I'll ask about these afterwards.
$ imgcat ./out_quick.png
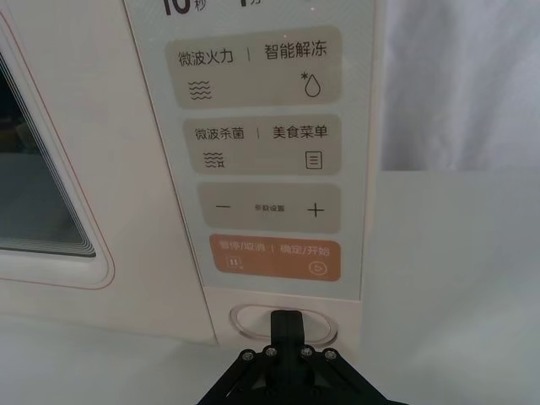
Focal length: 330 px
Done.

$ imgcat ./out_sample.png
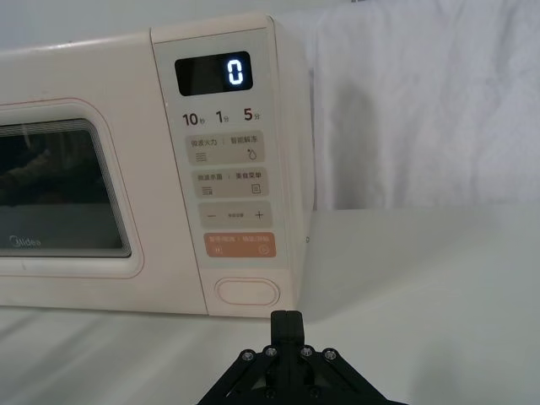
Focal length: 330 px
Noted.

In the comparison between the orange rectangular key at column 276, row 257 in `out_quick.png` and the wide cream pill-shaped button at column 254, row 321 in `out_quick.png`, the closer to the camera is the orange rectangular key.
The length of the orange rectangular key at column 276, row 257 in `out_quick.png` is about 5.9cm.
